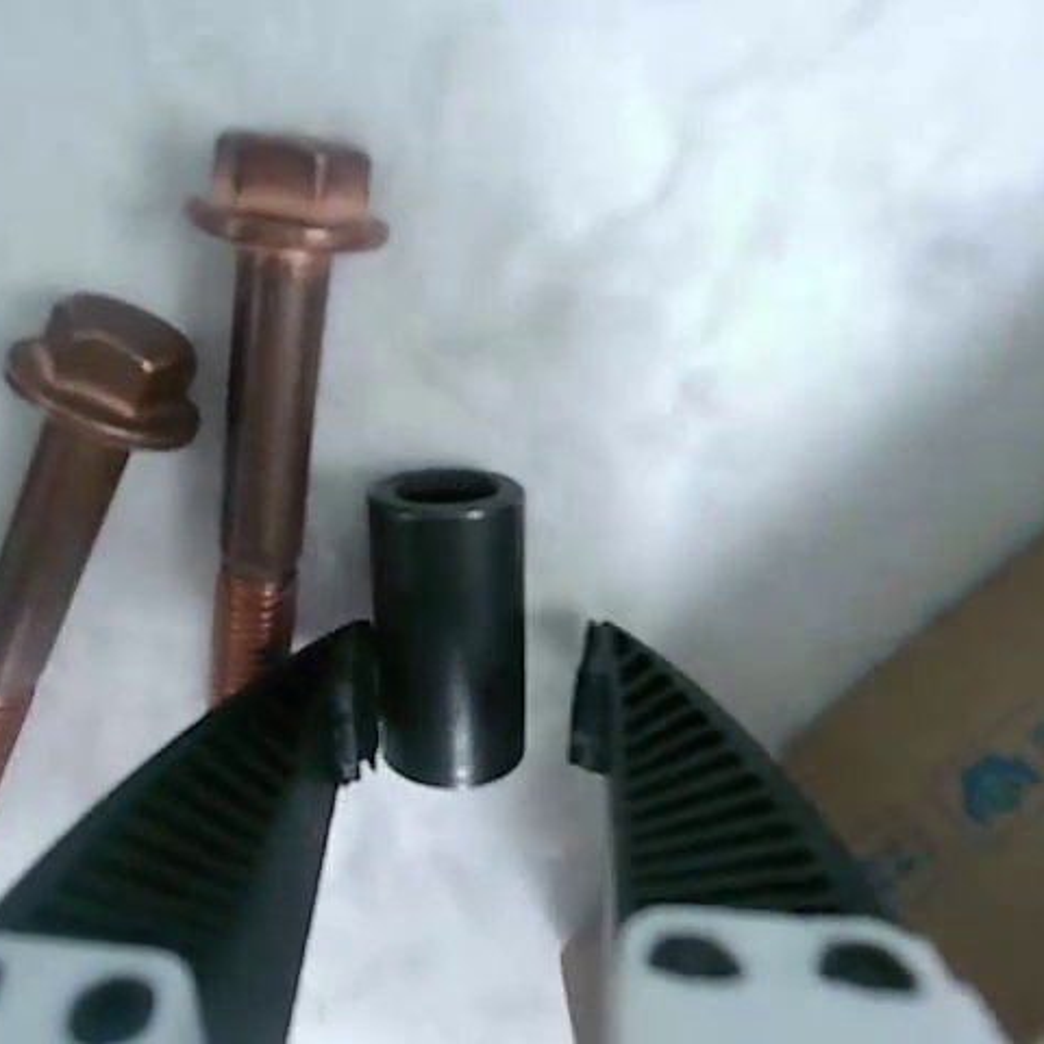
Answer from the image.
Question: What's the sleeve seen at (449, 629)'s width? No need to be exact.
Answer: About 18 millimetres.

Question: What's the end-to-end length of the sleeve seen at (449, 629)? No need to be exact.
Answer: About 39 millimetres.

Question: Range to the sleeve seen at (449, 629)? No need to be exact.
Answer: About 114 millimetres.

